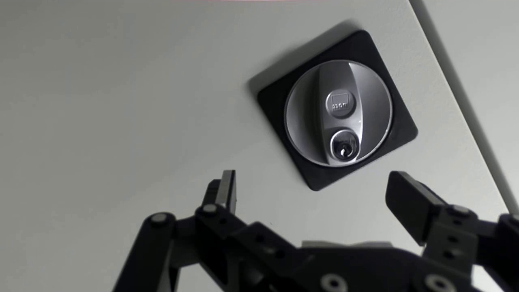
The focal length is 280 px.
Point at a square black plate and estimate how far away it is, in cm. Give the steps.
Location: (355, 49)
Opposite edges: (281, 141), (392, 81)
Apparent span = sqrt((392 - 281)**2 + (141 - 81)**2) = 126 px
Actual span ~ 8.6 cm
Depth = focal length * actual span / apparent span = 280 * 8.6 / 126 = 19.1 cm
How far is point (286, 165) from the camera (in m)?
0.208
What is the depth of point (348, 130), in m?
0.185
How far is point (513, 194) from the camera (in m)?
0.209
